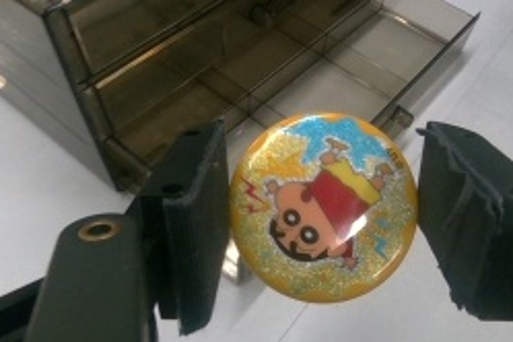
- To pick up the round badge, how wide is it across in millimeters?
- It's about 39 mm across.
